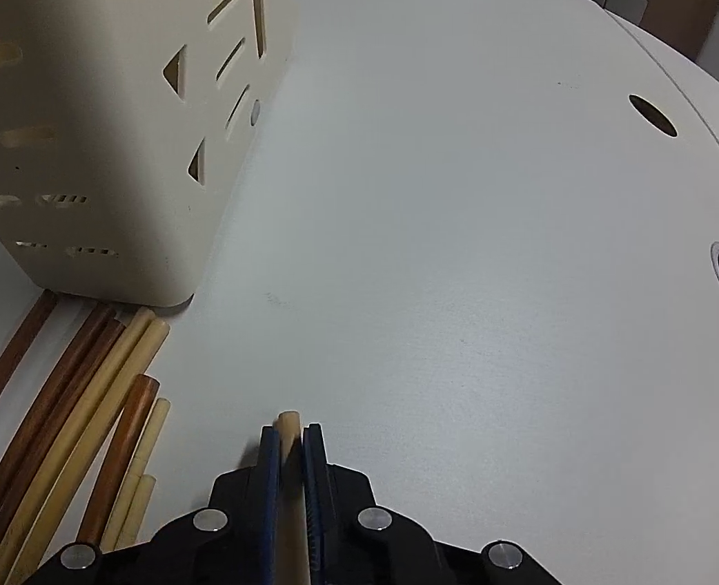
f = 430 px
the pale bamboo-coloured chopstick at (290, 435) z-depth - 11.3 cm.
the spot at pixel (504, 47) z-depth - 29.3 cm.
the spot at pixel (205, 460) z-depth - 10.6 cm.
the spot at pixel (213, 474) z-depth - 10.5 cm.
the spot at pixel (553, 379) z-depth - 14.0 cm.
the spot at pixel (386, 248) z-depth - 15.6 cm.
